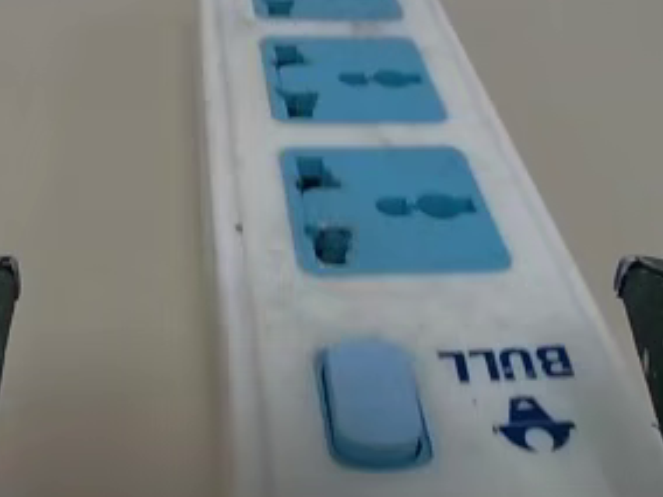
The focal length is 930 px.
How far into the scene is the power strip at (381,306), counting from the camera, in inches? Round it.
5in
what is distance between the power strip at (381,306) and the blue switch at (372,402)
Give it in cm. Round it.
2cm
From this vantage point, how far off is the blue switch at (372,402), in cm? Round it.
11cm
